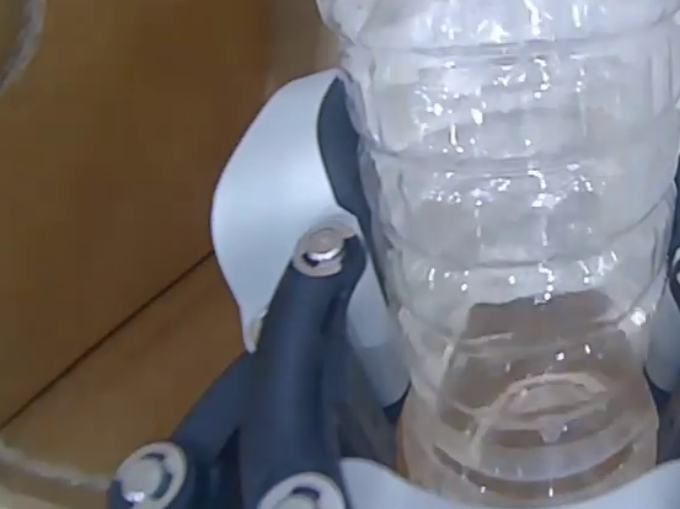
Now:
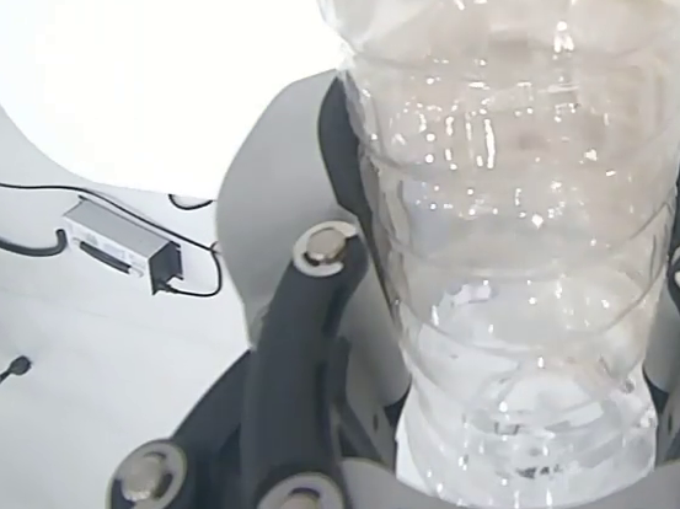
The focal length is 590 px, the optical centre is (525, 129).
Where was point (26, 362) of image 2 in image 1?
out of view
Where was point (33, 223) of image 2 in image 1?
out of view
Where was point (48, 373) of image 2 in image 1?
out of view
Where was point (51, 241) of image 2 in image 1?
out of view
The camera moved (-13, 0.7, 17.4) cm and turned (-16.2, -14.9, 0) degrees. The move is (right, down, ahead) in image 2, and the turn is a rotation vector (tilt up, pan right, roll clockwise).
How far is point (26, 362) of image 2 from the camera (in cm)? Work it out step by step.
Same point in image 1: out of view, so can't triangulate
Depth ~ 194.2 cm
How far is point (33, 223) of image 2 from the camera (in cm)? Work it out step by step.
Same point in image 1: out of view, so can't triangulate
Depth ~ 150.8 cm
